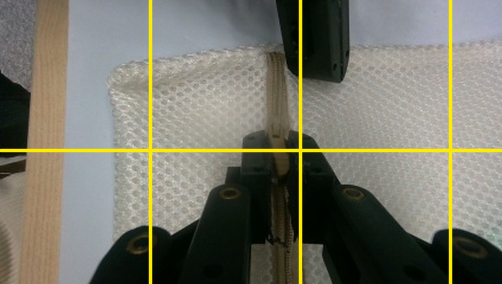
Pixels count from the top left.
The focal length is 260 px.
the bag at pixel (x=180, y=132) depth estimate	12 cm
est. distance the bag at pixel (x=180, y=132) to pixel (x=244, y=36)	6 cm
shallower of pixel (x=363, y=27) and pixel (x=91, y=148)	pixel (x=91, y=148)
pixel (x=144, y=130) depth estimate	12 cm
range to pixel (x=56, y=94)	14 cm
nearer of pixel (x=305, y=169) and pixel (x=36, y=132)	pixel (x=305, y=169)
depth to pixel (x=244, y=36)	14 cm
